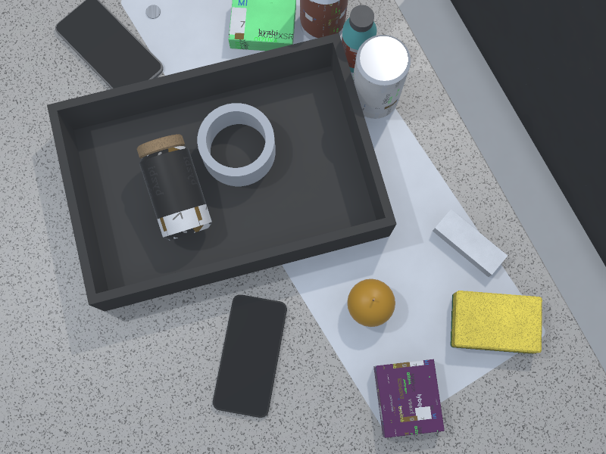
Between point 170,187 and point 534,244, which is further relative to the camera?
point 534,244

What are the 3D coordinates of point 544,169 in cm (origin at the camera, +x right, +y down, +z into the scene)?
(54.1, -13.0, 169.8)

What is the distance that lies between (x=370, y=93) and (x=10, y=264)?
1.676 feet

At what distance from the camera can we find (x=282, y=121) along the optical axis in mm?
1021

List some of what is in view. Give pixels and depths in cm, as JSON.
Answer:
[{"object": "box", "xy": [262, 24], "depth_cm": 102.3}]

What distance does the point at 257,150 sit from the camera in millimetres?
1012

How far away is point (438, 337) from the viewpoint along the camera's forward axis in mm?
963

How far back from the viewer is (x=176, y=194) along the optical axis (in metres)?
0.924

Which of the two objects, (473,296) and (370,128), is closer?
(473,296)

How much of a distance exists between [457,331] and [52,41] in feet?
2.200

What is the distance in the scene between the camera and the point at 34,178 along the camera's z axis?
1006 mm

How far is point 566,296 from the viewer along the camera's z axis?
163.7 cm

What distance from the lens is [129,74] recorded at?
1.029 m

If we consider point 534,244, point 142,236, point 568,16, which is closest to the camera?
point 142,236

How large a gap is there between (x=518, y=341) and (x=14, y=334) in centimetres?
63.2

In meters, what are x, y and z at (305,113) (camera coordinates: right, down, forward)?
(0.004, -0.153, 1.023)

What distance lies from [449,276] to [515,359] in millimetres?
132

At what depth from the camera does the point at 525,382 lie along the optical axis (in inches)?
37.49
